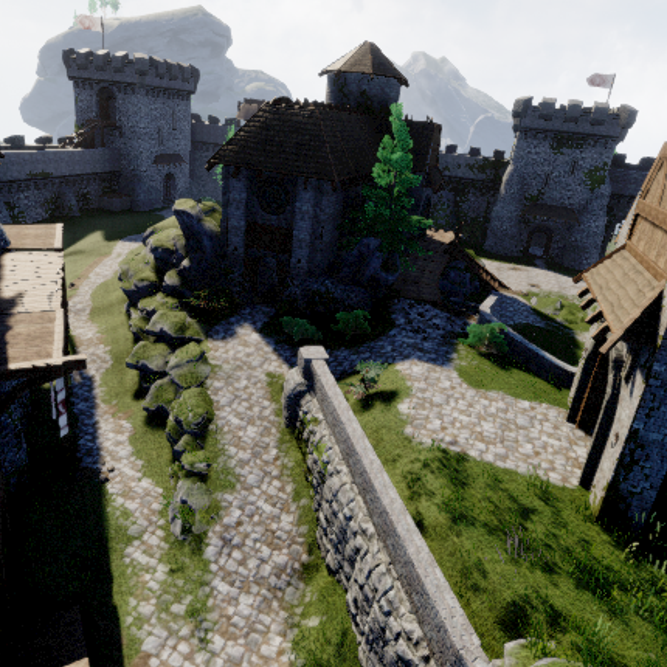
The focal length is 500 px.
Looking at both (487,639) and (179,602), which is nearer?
(487,639)

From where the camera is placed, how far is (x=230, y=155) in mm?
25100

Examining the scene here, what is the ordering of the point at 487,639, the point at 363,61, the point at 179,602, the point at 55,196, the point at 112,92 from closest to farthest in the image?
the point at 487,639 → the point at 179,602 → the point at 363,61 → the point at 55,196 → the point at 112,92

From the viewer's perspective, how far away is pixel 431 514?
13.0 metres

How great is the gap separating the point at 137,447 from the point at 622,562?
54.4ft

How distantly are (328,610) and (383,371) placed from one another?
8705mm

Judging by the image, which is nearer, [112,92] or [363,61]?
[363,61]

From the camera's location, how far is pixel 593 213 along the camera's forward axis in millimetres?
53972

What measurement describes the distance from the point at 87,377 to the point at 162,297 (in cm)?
547

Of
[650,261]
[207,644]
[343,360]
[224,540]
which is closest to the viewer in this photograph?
[650,261]

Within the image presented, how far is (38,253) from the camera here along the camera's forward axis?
22.5 m

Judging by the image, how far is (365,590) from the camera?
12.6 metres

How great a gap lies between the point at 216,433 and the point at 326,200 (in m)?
12.5

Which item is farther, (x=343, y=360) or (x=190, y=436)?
(x=343, y=360)

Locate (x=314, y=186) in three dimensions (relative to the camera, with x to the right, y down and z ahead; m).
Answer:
(-1.00, -7.43, 24.30)

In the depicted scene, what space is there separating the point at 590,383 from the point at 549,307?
18.9 m

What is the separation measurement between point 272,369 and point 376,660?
12.6m

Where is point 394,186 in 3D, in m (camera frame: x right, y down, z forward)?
(3.27, -8.01, 26.25)

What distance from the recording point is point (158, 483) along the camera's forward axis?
18.5m

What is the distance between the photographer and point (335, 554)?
14.7 meters

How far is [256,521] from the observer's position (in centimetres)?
1669

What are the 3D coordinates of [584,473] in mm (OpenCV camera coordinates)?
(6806, 3743, 14006)

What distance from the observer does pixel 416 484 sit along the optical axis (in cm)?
1395
